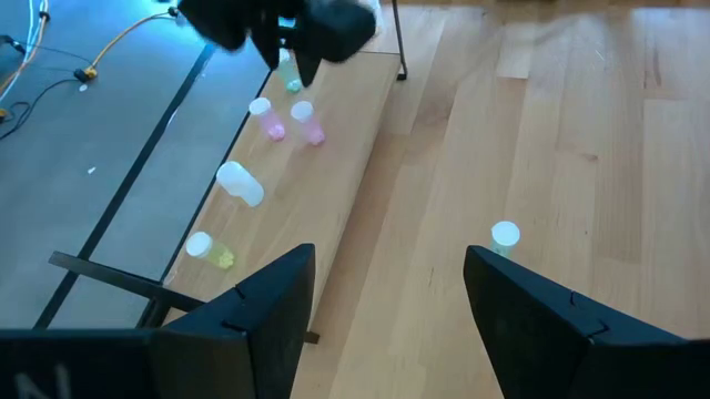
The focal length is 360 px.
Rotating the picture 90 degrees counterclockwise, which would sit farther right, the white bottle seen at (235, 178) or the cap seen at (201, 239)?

the cap

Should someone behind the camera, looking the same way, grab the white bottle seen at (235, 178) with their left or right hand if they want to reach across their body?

right

